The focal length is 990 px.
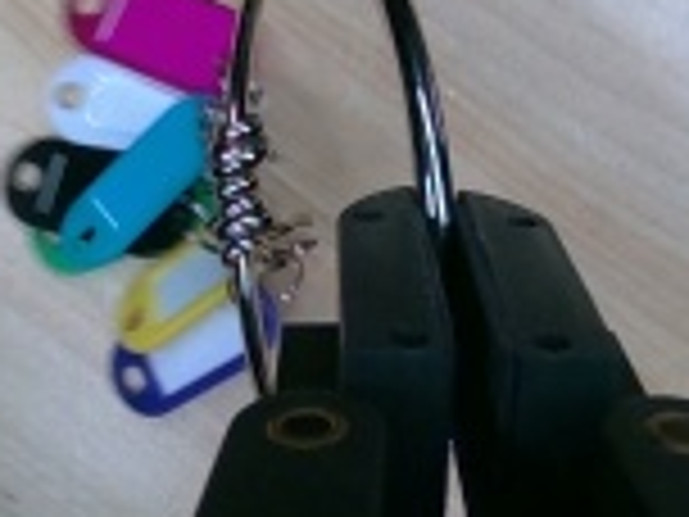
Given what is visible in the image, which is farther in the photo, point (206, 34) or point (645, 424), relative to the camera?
point (206, 34)

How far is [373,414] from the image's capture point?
0.076m

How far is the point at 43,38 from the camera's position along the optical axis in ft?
0.759

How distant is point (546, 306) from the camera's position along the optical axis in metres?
0.087

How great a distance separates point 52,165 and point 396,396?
0.164 m

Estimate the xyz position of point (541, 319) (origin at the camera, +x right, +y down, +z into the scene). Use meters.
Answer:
(0.017, 0.005, 0.085)

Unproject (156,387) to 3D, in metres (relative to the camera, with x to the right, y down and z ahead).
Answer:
(-0.044, 0.031, 0.235)

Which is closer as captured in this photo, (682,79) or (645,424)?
(645,424)

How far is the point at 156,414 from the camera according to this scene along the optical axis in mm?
237

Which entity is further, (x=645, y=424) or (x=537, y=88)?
(x=537, y=88)

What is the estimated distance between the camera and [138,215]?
21.9 cm

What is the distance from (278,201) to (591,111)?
0.255ft

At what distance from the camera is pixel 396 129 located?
9.21 inches

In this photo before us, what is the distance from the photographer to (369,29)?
23.2 cm

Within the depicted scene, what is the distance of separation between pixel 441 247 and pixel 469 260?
15 mm

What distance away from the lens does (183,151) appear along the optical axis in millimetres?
216

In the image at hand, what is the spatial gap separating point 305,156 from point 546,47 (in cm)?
6.3

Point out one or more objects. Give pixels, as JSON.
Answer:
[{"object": "large metal key ring", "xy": [410, 38]}]
